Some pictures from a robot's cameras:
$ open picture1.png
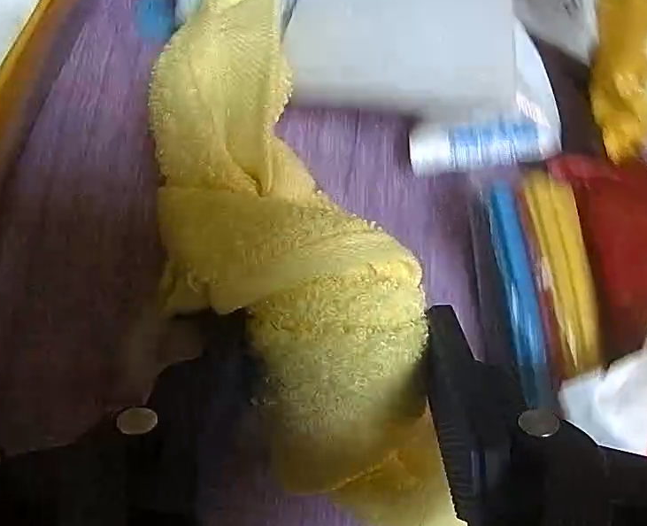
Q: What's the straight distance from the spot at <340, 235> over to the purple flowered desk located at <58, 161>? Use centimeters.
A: 8.9
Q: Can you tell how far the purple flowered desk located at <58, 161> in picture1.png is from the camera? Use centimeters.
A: 14.1
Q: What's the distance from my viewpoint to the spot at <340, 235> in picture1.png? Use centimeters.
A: 10.7
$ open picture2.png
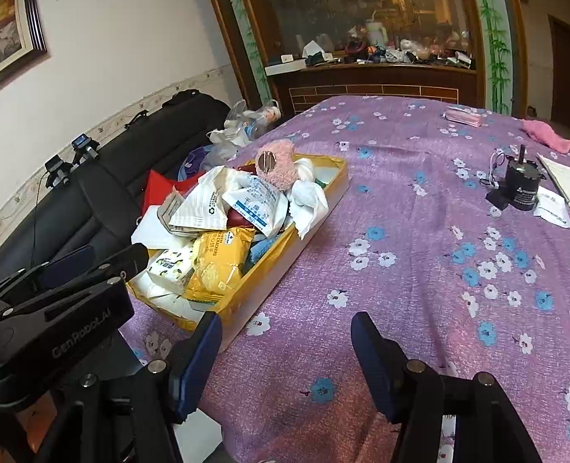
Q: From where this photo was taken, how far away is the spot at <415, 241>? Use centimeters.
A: 25.1
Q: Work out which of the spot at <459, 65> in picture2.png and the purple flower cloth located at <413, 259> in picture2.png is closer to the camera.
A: purple flower cloth located at <413, 259> in picture2.png
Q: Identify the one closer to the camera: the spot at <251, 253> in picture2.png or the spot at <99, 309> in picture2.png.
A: spot at <99, 309> in picture2.png
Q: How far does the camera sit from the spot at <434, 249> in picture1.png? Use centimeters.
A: 17.1
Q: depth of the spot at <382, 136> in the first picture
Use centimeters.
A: 17.8
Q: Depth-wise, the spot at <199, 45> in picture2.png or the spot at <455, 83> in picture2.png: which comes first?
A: spot at <455, 83> in picture2.png
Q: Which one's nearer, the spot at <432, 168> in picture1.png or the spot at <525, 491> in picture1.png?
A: spot at <525, 491> in picture1.png
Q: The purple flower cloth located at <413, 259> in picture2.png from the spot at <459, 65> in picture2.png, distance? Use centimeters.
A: 124.9
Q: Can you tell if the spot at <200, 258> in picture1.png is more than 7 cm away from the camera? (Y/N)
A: Y.
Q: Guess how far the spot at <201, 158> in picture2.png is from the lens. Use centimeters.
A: 121.4
